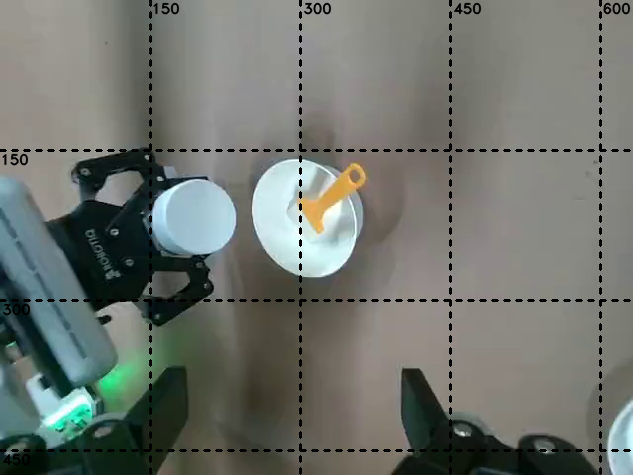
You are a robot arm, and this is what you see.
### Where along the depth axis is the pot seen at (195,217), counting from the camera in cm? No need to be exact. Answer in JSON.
{"value_cm": 27}

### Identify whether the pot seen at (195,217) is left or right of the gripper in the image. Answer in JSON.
{"value": "left"}

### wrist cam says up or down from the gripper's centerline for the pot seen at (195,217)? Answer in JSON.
{"value": "up"}

